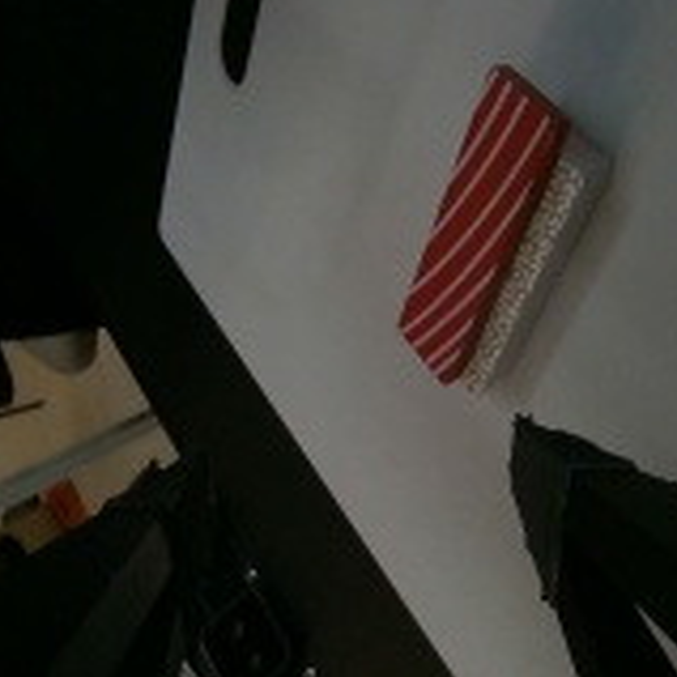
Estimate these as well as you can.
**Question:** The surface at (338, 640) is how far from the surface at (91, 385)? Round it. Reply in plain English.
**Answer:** Straight-line distance, the surface at (91, 385) to the surface at (338, 640): 1.64 m.

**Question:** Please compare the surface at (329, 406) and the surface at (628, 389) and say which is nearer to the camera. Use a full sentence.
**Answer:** Weighing the surface at (329, 406) against the surface at (628, 389) for camera distance, the nearer is the surface at (628, 389).

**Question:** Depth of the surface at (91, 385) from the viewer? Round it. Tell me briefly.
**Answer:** The surface at (91, 385) is at a depth of 1.85 m.

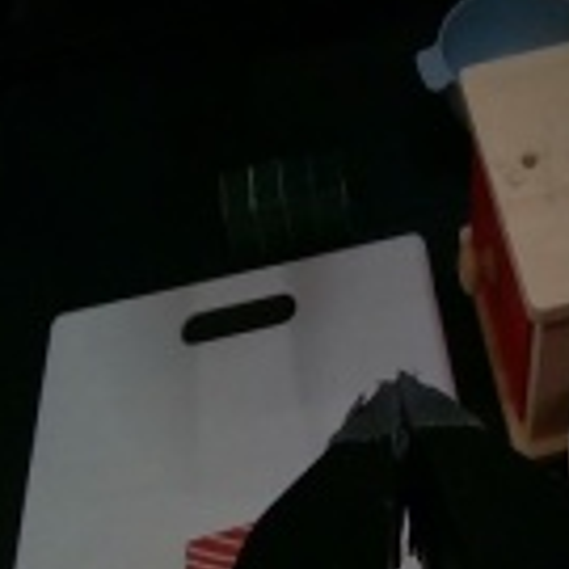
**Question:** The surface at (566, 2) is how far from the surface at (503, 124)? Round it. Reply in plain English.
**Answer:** Straight-line distance, the surface at (503, 124) to the surface at (566, 2): 0.24 m.

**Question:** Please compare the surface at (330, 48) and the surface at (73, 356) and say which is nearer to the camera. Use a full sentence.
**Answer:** Weighing the surface at (330, 48) against the surface at (73, 356) for camera distance, the nearer is the surface at (73, 356).

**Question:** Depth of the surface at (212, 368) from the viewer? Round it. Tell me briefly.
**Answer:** The surface at (212, 368) is at a depth of 0.47 m.

